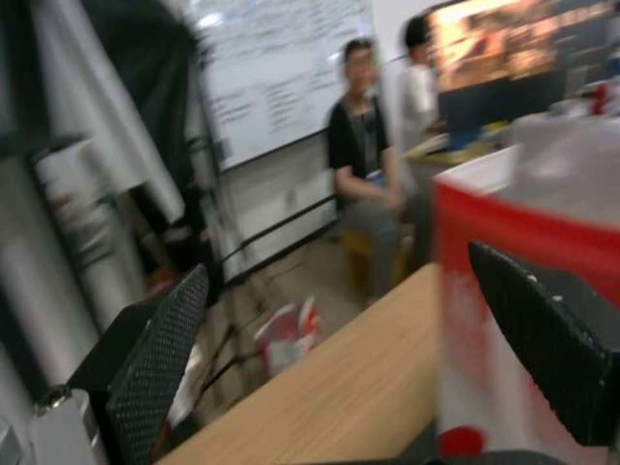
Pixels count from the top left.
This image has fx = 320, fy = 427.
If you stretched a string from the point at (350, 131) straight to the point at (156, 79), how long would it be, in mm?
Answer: 1017
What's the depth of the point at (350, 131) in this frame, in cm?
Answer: 171.0
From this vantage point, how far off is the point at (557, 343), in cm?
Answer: 7.7
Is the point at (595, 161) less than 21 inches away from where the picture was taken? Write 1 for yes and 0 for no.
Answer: 1
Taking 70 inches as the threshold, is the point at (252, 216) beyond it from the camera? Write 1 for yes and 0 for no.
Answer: 1
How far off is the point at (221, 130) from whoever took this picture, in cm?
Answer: 220.5
